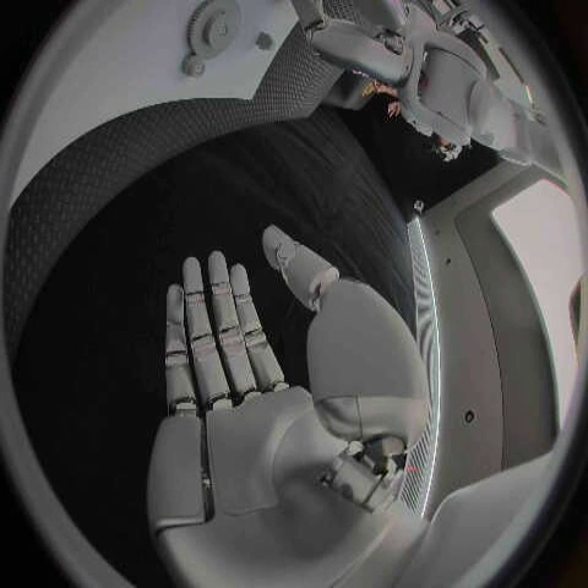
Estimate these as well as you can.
The distance from the camera to pixel (240, 112) is 9.1 inches.
The extra depth of pixel (343, 240) over pixel (188, 132) is 30.6 inches.
The estimated depth of pixel (347, 256) from the camera is 36.5 inches.
Pixel (186, 130) is at a depth of 6.4 inches.
Of pixel (265, 116) and pixel (212, 129), nearest the camera position is pixel (212, 129).
